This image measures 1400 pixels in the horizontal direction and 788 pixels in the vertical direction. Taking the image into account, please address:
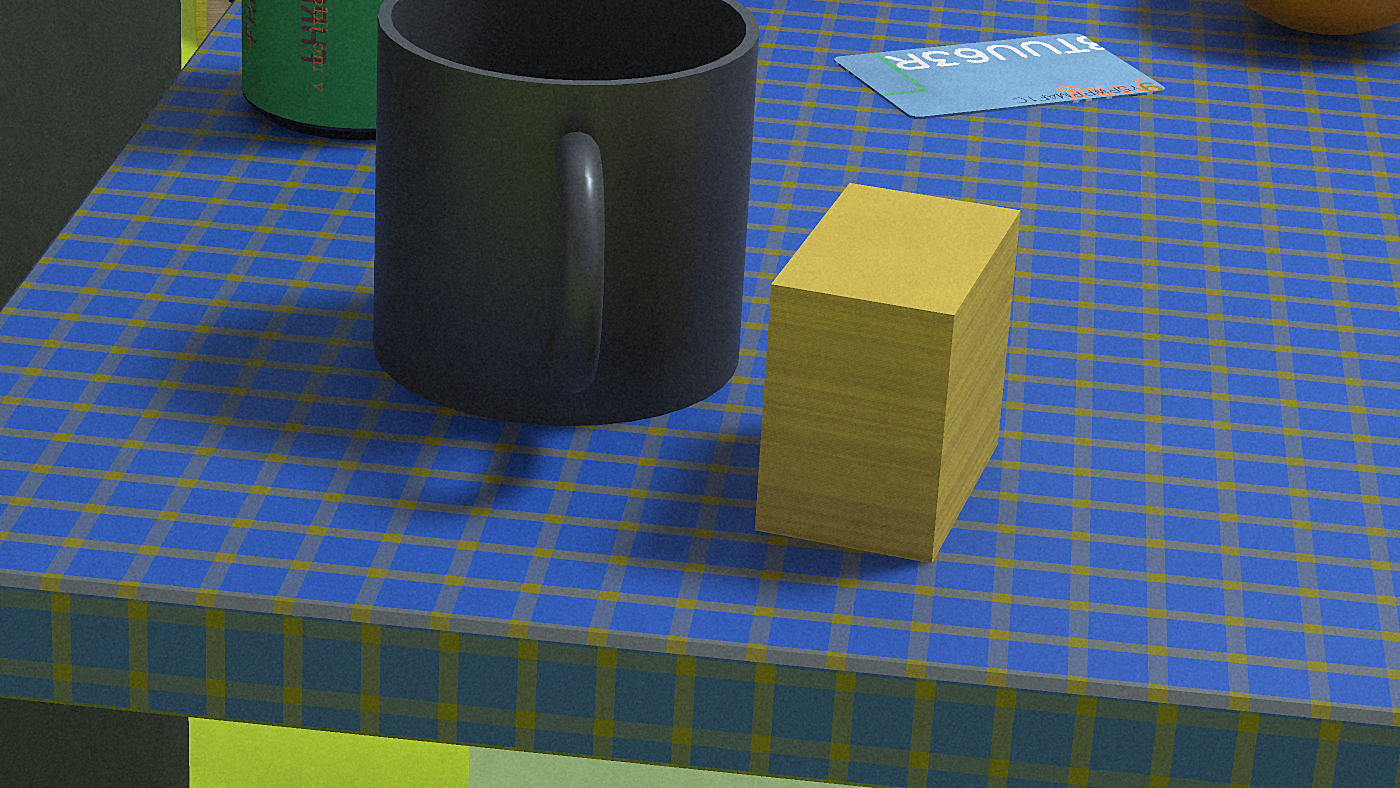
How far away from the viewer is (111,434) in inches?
30.63

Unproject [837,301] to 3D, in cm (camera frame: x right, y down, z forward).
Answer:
(2.9, -1.9, 72.4)

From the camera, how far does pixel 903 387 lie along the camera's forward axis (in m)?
0.727

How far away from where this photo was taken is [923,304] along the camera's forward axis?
2.367 ft

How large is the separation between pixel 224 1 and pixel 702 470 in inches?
94.58

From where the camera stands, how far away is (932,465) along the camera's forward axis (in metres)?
0.732

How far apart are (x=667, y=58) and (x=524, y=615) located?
0.183 m

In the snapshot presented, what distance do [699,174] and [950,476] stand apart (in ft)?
0.310

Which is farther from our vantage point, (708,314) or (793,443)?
(708,314)

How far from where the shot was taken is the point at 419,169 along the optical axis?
2.567 feet

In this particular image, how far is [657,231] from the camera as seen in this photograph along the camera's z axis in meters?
0.781

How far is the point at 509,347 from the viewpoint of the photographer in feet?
2.583

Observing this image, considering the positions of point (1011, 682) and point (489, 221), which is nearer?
point (1011, 682)

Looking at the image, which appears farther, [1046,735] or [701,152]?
[701,152]

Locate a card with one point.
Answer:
[997,75]

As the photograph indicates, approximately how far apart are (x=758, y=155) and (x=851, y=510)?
0.237 meters

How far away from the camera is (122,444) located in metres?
0.774

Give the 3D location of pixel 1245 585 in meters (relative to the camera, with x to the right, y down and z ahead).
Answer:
(0.117, 0.041, 0.740)

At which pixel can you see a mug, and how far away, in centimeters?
(562, 203), 74.3 centimeters
